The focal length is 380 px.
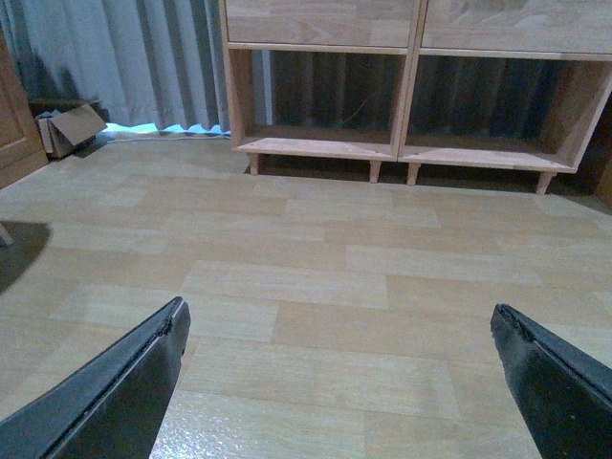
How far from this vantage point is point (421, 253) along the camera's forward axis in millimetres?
1029

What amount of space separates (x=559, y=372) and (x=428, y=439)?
2.027ft

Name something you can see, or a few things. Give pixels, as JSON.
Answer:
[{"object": "cardboard box", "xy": [70, 126]}, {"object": "shelf", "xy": [411, 96]}]

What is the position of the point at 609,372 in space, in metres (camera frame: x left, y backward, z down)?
(-0.059, -0.074, 0.027)

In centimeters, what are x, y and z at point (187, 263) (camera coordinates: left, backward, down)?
(29.9, -97.0, 7.4)

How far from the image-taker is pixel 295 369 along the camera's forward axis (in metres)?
0.708

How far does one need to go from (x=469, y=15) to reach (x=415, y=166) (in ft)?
1.601

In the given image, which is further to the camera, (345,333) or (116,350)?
(345,333)

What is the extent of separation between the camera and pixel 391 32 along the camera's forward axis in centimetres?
113.8

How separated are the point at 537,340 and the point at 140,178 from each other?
1.493 meters

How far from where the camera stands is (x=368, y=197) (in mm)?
1311

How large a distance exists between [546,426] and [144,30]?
1.908 meters

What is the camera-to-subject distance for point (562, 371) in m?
0.077

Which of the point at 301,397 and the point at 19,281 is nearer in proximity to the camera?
the point at 301,397

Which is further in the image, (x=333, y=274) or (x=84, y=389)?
(x=333, y=274)

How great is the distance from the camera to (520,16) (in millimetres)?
1079

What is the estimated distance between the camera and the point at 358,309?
0.846m

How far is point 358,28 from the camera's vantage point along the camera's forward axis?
113.8cm
